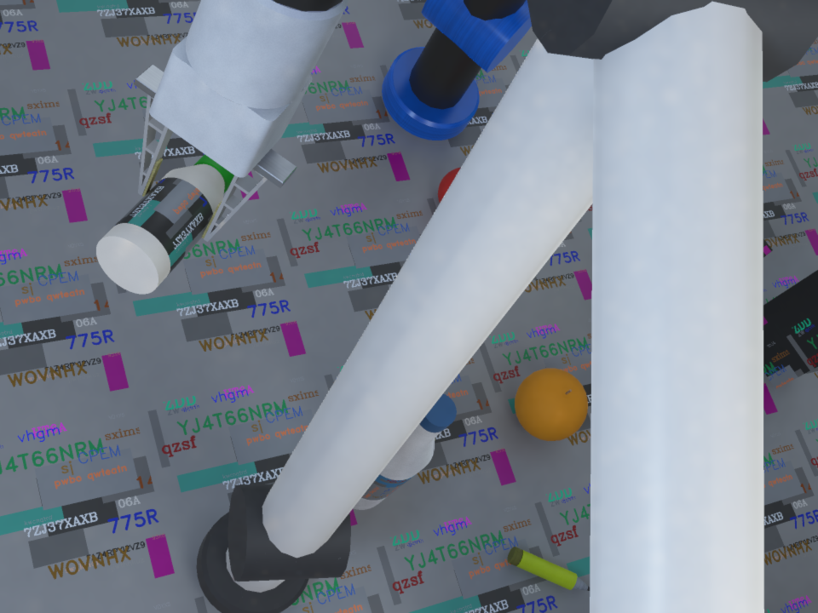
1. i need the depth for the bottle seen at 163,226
73.8cm
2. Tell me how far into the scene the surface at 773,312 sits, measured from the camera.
130.3cm
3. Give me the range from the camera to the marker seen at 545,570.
113.3cm
